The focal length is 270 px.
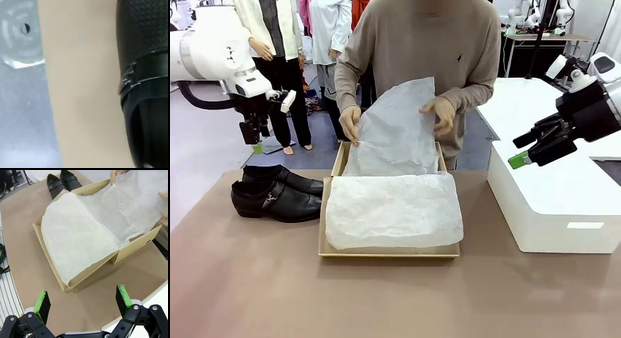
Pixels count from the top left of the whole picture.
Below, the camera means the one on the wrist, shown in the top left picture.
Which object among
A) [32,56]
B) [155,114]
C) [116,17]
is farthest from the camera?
[32,56]

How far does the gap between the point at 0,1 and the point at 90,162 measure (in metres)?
0.71

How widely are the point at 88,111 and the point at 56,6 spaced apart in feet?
0.44

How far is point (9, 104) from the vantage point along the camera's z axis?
57.94 inches

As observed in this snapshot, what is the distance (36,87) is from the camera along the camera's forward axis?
1.39m

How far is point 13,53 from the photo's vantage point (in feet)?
2.99

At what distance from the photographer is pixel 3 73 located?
1421 mm

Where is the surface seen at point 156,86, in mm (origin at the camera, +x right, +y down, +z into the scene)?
(56, 1, 201)

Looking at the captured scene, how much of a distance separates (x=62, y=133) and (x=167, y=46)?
201 mm

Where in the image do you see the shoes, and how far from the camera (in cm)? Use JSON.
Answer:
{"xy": [162, 53], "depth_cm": 20.9}

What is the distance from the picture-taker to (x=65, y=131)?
1.158 feet

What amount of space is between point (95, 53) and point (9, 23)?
0.65m

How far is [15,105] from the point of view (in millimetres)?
1464

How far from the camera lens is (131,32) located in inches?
9.43

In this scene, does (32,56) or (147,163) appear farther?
(32,56)

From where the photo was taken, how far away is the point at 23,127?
4.918ft

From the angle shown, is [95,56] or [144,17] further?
[95,56]

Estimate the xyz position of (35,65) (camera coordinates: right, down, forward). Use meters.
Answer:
(-0.167, -0.064, 0.909)
